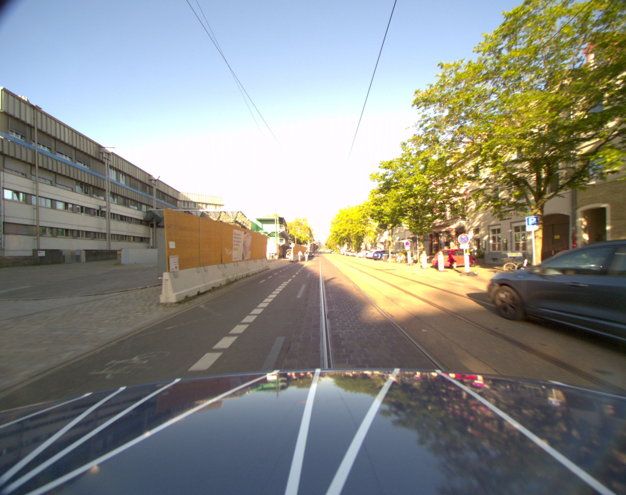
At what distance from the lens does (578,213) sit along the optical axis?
1319 centimetres

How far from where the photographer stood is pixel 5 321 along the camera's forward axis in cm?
615

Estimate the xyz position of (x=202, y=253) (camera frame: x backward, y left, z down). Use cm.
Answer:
(-959, 448, 25)

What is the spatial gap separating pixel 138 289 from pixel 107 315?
13.9 feet

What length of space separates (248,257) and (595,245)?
20809mm

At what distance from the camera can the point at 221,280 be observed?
436 inches

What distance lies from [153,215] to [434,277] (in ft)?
154

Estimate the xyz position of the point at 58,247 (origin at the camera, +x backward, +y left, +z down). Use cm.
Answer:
(-2584, 2739, 2)

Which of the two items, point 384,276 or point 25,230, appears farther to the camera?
point 25,230

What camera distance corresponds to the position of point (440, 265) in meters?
16.0

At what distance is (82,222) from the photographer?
95.2ft

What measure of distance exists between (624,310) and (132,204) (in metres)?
49.9

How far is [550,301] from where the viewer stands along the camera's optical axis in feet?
12.6

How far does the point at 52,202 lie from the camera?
2579cm

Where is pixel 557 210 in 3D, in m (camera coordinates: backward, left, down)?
(-14.37, -15.42, -2.35)

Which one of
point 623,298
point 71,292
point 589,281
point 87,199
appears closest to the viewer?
point 623,298

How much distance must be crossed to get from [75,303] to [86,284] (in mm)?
4492

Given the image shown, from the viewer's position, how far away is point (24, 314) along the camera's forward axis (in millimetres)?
6817

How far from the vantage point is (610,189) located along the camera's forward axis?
11.7 meters

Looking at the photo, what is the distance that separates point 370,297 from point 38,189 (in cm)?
3360

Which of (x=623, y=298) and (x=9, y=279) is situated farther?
(x=9, y=279)

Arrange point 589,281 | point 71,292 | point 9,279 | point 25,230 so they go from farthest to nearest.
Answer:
point 25,230
point 9,279
point 71,292
point 589,281

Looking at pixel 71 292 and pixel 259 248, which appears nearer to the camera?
pixel 71 292
